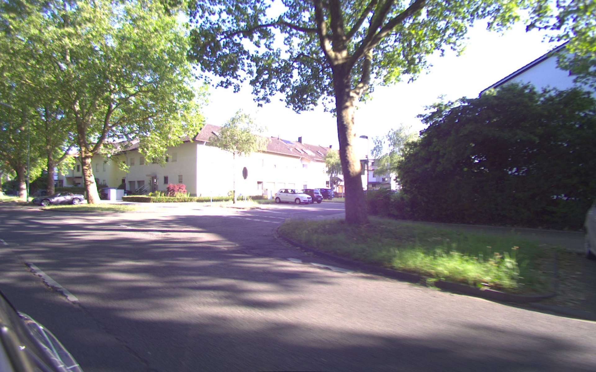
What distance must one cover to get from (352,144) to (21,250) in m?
9.14

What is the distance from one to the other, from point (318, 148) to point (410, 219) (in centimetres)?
5310

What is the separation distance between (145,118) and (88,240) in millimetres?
17717

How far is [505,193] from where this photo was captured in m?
11.5

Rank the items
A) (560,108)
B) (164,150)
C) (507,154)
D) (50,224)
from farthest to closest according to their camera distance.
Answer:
(164,150) > (50,224) > (507,154) > (560,108)

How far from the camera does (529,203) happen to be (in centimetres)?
1113

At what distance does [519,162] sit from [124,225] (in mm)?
15838

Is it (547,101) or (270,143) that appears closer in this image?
(547,101)

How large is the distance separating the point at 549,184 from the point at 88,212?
23114mm

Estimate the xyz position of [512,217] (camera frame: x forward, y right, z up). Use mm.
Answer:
(12281, 8693, -1267)

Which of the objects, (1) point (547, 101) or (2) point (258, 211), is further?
(2) point (258, 211)

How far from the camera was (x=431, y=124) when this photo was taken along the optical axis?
13.6m

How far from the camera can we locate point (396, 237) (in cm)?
782

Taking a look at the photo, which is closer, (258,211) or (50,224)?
(50,224)

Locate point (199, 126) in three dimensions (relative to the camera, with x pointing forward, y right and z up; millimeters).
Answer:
(26539, -8037, 4900)

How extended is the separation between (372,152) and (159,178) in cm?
3719

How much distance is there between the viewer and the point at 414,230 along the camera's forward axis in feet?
28.0

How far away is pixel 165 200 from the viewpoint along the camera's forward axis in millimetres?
30934

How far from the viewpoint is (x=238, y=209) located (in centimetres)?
2234

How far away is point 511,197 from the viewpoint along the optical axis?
37.5 feet

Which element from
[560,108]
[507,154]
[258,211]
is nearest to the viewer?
[560,108]

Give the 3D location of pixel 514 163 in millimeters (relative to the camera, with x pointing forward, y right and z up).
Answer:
(12072, 8615, 802)

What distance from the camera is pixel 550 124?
1000 cm
